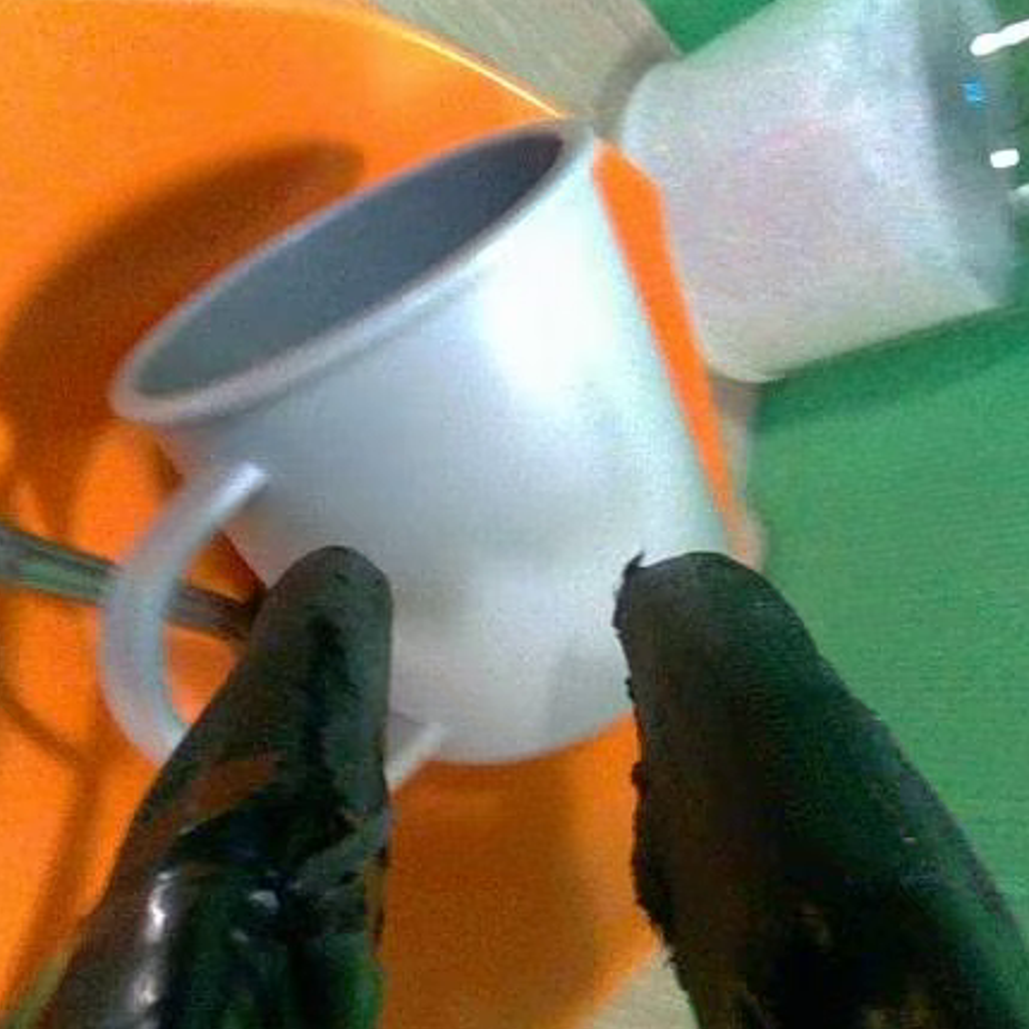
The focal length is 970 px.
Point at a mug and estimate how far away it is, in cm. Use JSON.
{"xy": [443, 472], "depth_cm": 12.8}
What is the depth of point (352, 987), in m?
0.07
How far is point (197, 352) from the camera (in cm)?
15.6
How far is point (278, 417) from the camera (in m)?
0.12
